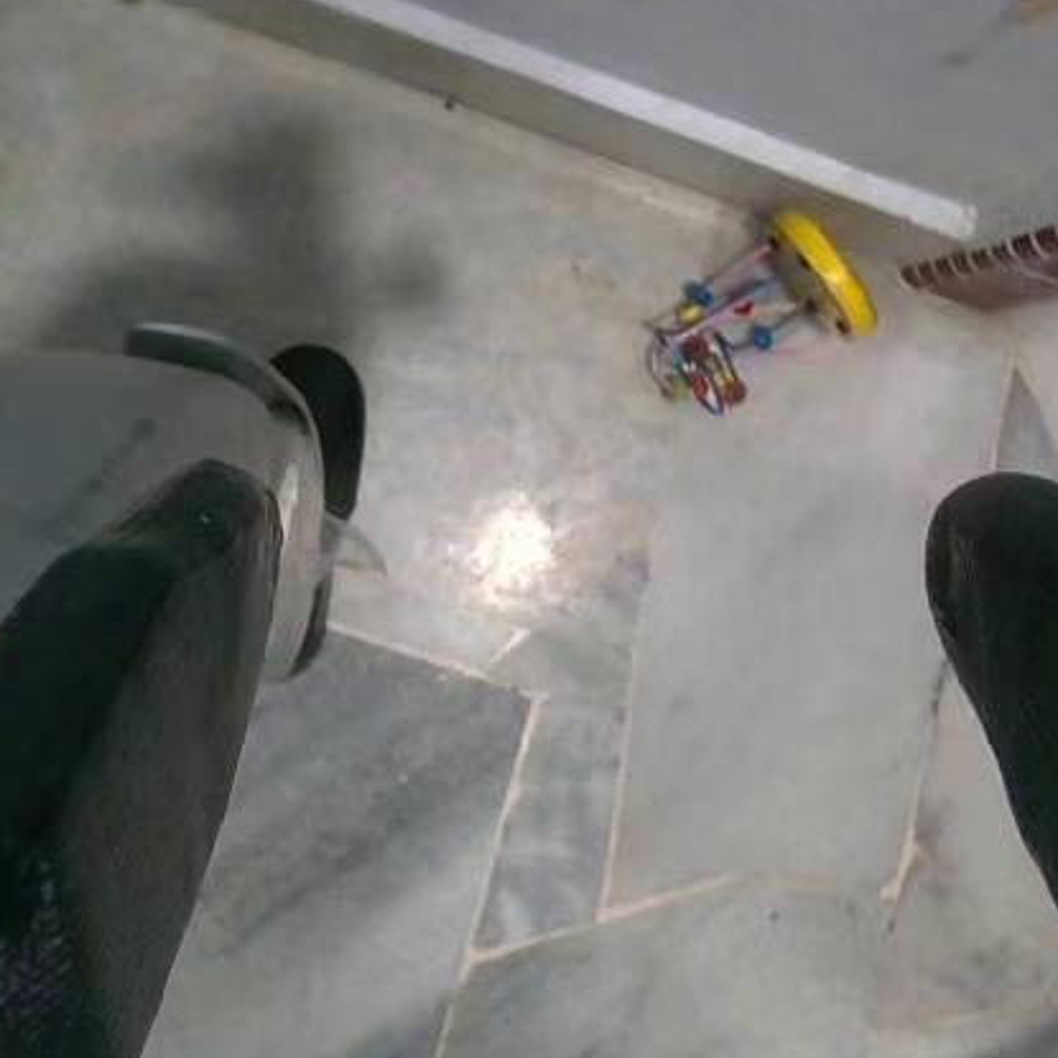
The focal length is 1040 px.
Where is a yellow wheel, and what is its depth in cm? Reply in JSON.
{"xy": [847, 307], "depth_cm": 57.0}
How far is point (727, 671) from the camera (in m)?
0.657
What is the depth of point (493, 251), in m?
0.634
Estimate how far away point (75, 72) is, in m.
0.609
